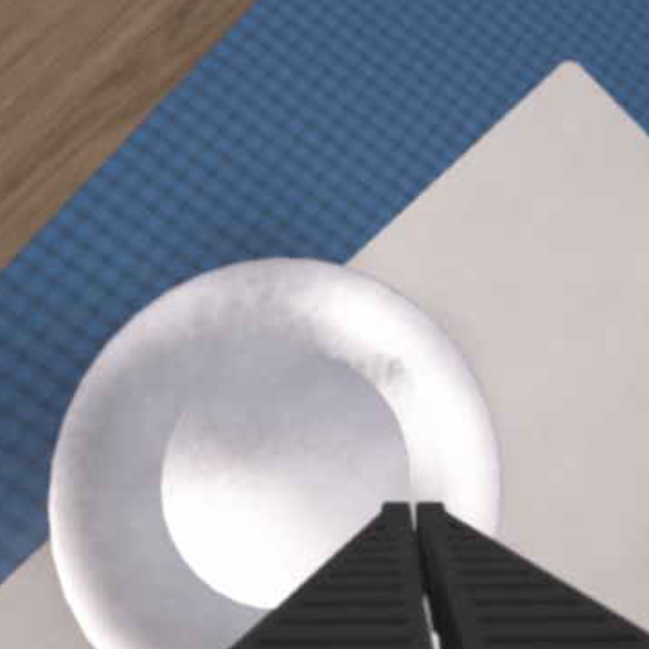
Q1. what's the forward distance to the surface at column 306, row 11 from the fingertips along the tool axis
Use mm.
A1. 321 millimetres or so.

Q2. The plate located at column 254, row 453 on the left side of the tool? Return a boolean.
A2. True

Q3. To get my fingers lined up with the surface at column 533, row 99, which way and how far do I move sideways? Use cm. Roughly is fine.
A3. My estimate is 11 centimetres right.

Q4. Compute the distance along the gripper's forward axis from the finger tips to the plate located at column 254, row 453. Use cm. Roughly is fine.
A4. 21 centimetres in the pointing direction.

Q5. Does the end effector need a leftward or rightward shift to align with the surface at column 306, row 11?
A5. Confirmed: left.

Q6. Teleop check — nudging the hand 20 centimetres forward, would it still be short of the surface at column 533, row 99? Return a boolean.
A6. True

